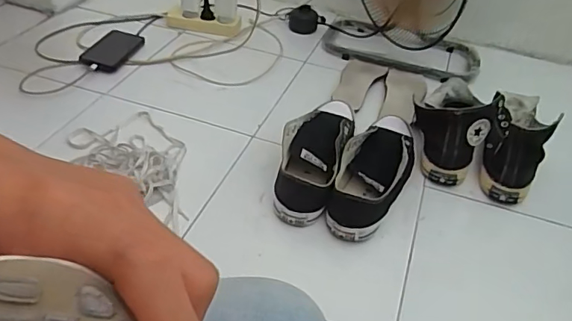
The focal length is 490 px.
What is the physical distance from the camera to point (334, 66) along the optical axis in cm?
106.6

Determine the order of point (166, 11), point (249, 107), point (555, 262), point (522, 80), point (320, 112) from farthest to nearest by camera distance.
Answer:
point (166, 11)
point (522, 80)
point (249, 107)
point (320, 112)
point (555, 262)

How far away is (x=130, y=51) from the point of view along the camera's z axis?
1046 mm

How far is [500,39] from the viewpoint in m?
1.20

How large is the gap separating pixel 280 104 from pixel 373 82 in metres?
0.23

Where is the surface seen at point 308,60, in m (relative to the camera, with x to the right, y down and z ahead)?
(0.049, -0.221, 1.072)

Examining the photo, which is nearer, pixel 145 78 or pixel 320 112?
pixel 320 112

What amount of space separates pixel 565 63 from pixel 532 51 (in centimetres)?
8.0

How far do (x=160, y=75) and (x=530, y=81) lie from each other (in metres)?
0.78

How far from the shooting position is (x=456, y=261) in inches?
27.79

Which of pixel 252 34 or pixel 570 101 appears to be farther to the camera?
pixel 252 34

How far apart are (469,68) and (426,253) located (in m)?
0.52

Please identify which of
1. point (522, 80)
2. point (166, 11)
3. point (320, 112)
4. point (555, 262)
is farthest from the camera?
point (166, 11)

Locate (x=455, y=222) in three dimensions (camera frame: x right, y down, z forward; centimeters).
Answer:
(25.7, 9.3, 73.7)

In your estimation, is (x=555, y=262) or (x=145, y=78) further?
(x=145, y=78)

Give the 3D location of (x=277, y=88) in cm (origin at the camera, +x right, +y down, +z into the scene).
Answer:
(-1.7, -14.4, 97.7)

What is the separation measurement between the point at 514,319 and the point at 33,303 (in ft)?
2.19

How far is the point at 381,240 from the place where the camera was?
670mm

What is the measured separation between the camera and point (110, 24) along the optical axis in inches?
42.90

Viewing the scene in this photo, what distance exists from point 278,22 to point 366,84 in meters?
0.34

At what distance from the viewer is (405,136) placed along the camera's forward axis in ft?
2.61

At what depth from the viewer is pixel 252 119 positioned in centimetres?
88.3

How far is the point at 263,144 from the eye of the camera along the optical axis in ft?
2.77
